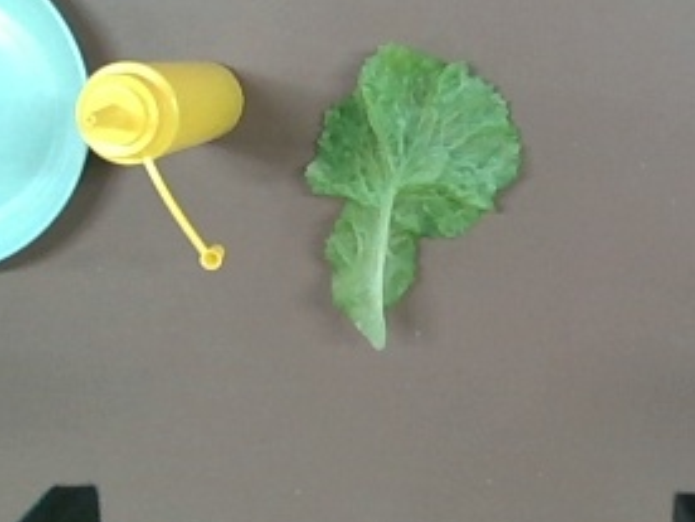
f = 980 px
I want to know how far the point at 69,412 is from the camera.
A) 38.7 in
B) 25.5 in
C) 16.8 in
B)

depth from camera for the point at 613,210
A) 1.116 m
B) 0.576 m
B)

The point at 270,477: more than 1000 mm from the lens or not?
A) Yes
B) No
B)

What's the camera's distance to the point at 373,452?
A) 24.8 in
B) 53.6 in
A)

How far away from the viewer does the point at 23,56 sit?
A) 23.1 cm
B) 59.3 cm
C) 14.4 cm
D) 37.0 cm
B)

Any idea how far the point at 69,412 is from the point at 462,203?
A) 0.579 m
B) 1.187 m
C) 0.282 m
C)

